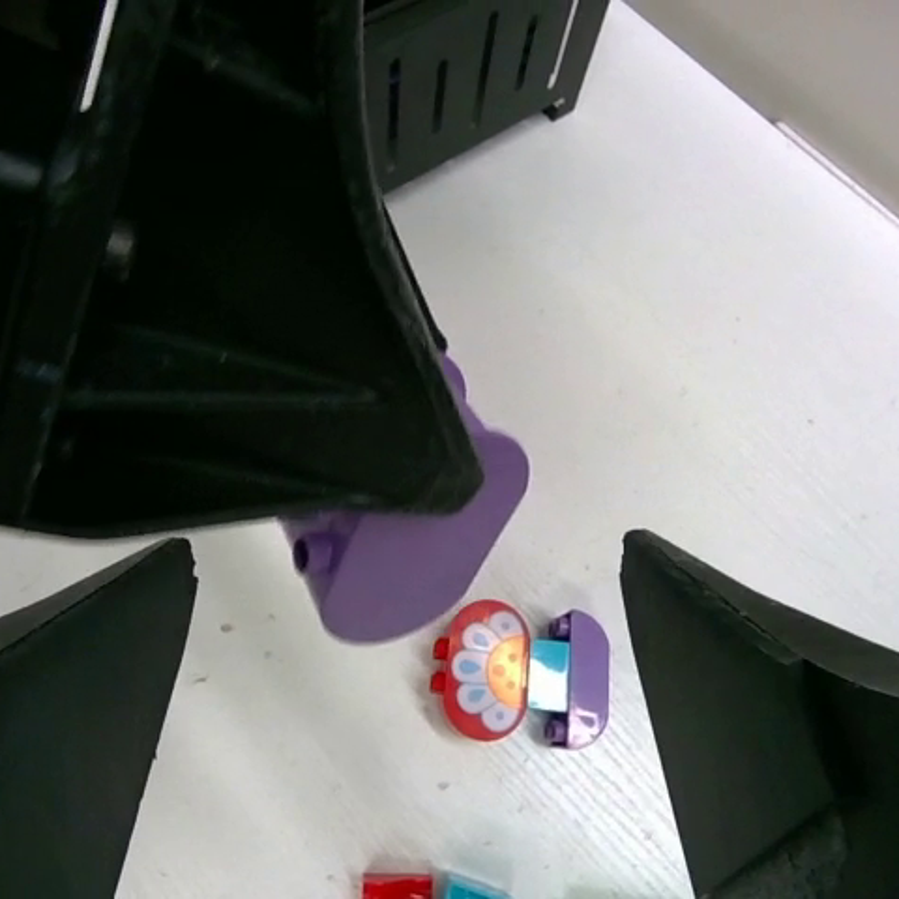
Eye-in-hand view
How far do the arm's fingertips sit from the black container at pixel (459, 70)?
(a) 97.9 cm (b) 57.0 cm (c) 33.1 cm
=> c
